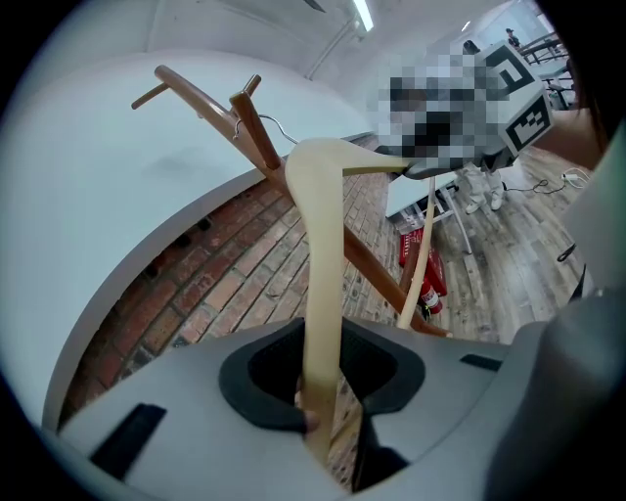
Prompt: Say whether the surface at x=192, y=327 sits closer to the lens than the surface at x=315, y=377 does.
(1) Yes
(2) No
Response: 2

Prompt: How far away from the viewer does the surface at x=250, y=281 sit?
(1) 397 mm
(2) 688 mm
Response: 1

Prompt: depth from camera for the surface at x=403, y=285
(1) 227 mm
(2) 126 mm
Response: 1

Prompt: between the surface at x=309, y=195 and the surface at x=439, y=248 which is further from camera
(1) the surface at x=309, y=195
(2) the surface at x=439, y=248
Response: 2

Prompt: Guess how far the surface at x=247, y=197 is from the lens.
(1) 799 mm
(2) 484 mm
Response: 2

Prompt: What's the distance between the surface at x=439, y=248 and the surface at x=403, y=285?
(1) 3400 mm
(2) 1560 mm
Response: 2

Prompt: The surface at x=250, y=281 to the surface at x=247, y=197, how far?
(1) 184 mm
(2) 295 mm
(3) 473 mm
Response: 2

